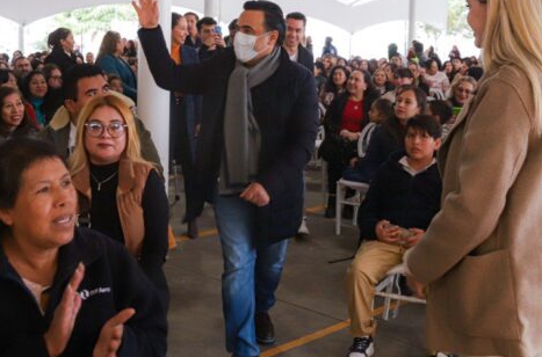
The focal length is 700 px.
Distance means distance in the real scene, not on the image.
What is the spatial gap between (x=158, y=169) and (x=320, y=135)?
556cm

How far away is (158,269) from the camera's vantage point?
9.11 feet

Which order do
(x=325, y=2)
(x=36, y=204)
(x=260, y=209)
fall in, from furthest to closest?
(x=325, y=2)
(x=260, y=209)
(x=36, y=204)

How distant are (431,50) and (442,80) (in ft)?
28.2

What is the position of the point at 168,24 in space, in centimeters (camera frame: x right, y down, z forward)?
(-69, -104, 465)

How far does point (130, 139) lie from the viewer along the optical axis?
9.30ft

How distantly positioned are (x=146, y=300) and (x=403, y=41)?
32316 mm

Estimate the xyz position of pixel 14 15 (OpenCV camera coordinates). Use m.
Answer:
(-8.22, -5.22, 21.73)

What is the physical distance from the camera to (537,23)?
194 cm

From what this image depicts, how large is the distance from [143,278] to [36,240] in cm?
36

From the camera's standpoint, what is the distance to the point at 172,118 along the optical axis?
22.2ft

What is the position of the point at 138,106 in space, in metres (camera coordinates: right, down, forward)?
(-0.87, -0.48, 4.58)

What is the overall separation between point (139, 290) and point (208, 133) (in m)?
1.52

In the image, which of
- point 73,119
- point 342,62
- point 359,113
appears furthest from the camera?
point 342,62

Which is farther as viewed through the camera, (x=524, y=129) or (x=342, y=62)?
(x=342, y=62)

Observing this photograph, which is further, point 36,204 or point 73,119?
point 73,119

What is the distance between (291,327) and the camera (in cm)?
434

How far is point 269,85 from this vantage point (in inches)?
133

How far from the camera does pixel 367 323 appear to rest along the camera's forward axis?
387cm

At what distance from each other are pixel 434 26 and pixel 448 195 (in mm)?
31402

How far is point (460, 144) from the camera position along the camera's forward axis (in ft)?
6.96

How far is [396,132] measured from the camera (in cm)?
548
